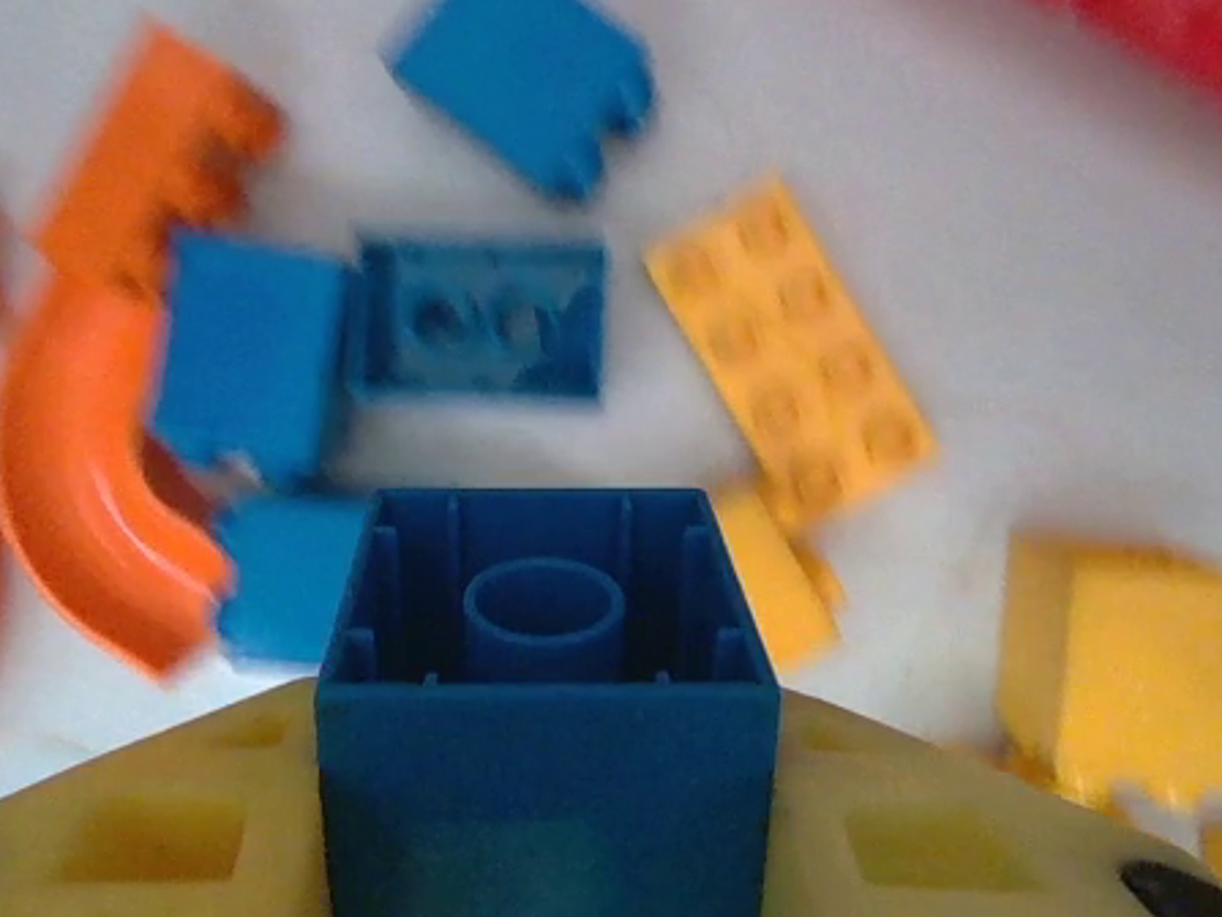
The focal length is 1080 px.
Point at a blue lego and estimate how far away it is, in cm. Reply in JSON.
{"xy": [546, 700], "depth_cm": 7.0}
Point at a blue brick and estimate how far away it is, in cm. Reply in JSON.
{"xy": [255, 309], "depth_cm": 19.6}
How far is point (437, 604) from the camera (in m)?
0.099
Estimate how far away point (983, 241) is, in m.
0.217
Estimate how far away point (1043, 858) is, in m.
0.064
